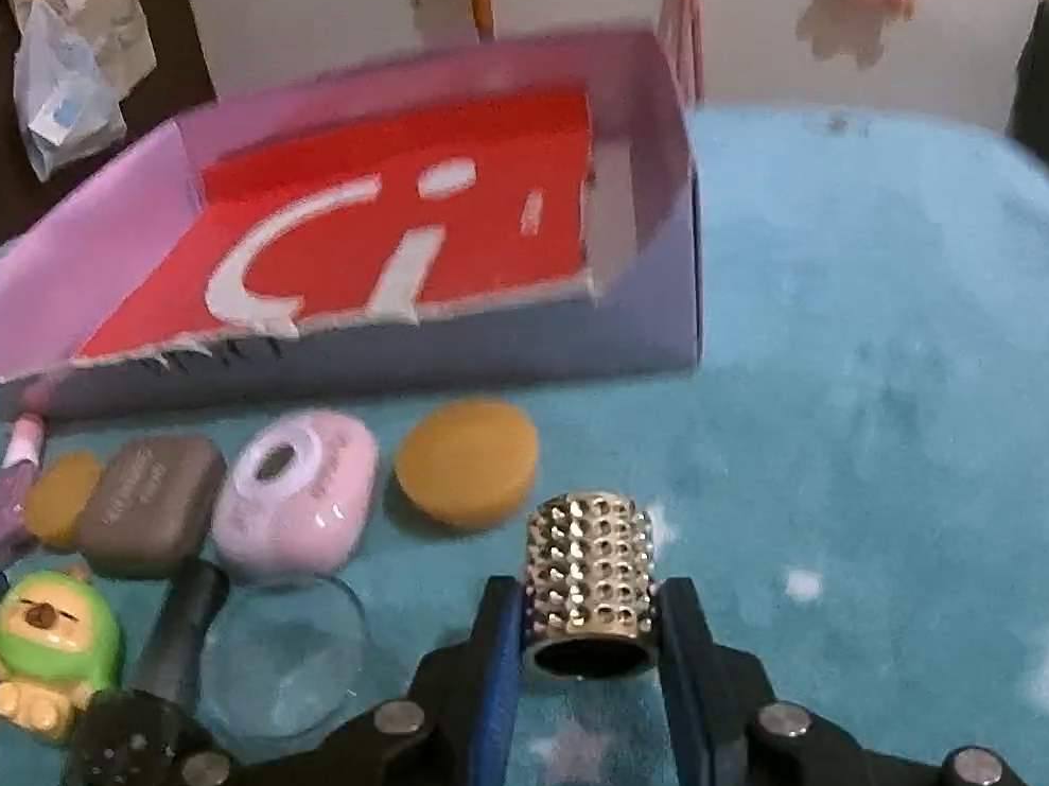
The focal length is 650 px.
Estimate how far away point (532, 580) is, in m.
0.119
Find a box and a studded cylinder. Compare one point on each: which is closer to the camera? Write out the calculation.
Box: at (617, 312), depth: about 17.4 cm
Studded cylinder: at (588, 541), depth: about 12.2 cm
Compare the depths: 12.2 < 17.4
Closer: studded cylinder
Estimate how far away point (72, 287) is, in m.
0.259
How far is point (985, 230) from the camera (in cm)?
24.7
